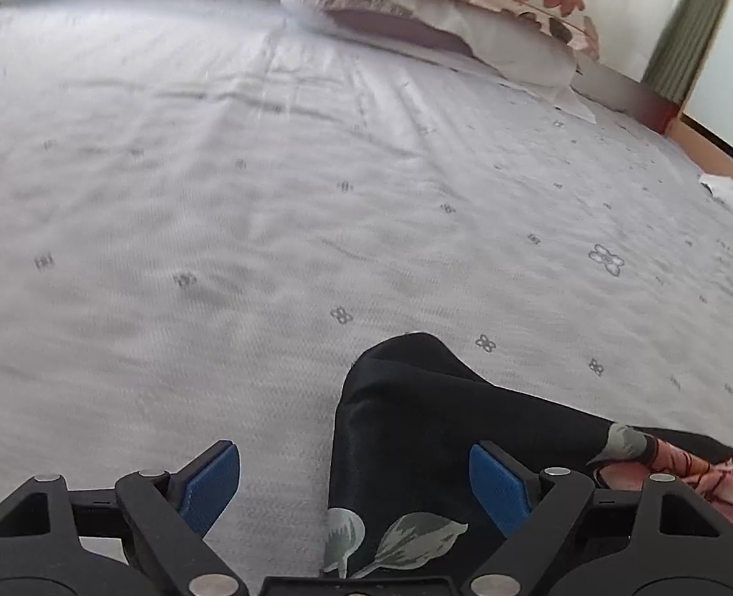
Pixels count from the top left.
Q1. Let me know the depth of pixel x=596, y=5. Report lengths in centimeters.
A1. 128.2 centimetres

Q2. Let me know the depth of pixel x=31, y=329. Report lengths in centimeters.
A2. 18.7 centimetres

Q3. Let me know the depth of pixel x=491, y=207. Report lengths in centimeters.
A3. 42.3 centimetres

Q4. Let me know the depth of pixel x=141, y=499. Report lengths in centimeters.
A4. 8.0 centimetres

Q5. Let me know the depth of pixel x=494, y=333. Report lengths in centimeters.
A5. 27.8 centimetres

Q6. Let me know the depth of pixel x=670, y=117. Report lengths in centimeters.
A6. 144.2 centimetres

